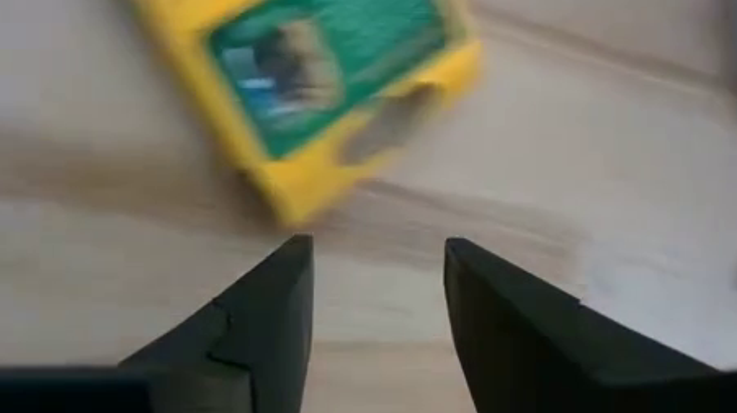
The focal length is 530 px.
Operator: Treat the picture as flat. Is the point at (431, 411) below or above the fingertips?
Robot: Below
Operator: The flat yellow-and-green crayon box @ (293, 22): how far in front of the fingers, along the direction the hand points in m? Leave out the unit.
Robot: 0.031
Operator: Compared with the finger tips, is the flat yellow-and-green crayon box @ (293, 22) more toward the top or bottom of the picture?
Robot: Top
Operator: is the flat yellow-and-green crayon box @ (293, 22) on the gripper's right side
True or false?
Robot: False
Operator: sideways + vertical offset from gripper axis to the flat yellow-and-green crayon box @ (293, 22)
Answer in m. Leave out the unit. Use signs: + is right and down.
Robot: [-0.019, -0.044]
